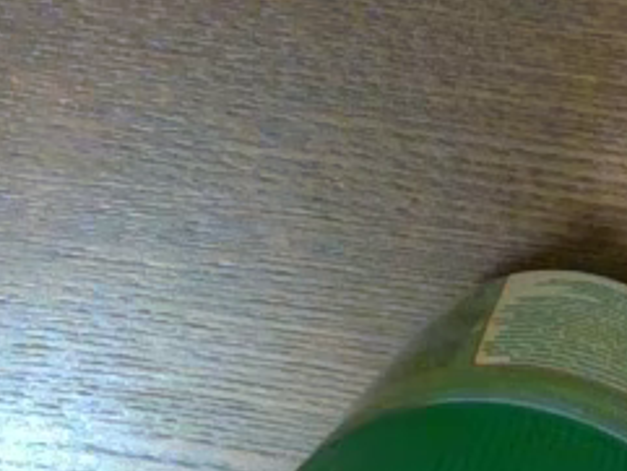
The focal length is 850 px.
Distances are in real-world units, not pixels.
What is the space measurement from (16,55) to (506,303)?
115 mm

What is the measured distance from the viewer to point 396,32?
15.4cm

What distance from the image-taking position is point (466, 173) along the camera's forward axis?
155mm

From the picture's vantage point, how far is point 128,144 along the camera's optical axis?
183mm

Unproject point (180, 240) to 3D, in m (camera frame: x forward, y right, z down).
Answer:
(0.184, -0.026, 0.001)

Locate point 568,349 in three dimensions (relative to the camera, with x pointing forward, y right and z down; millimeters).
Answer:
(111, 35, 16)

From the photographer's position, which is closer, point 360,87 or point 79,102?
point 360,87

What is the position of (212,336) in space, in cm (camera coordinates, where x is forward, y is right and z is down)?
(18.7, -2.0, 2.1)

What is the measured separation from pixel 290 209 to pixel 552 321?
66 mm

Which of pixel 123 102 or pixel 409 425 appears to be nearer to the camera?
pixel 409 425

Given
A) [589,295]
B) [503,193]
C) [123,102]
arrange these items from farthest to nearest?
[123,102] > [503,193] > [589,295]

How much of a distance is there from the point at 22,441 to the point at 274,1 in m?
0.12

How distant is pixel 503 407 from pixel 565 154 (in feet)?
0.21

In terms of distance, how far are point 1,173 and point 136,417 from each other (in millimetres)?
60

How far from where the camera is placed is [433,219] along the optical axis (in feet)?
0.53

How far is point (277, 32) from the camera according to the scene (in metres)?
0.16

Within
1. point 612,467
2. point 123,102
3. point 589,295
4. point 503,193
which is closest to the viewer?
point 612,467

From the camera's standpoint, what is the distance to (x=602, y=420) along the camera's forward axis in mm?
96

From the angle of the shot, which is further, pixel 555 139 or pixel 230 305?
pixel 230 305

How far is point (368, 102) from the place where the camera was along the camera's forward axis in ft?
0.52

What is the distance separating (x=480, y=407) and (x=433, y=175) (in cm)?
6.9

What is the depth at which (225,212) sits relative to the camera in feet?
0.58

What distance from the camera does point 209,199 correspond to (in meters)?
0.18
